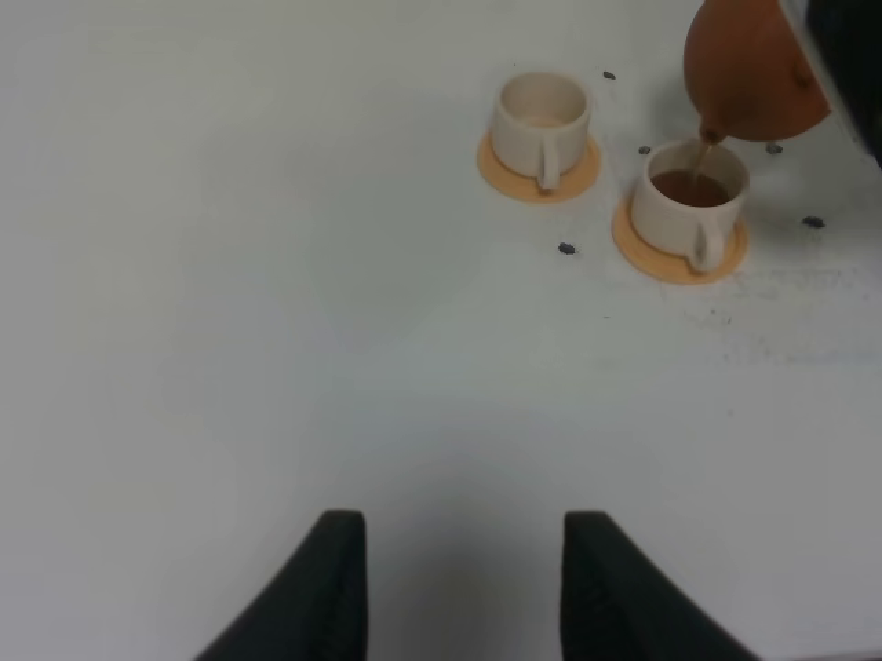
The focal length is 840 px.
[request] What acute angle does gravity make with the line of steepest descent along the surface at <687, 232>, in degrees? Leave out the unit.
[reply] 1
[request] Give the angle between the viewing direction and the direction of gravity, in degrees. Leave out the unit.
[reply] 38
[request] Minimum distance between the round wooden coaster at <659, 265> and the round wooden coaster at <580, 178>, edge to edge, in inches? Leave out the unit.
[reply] 1
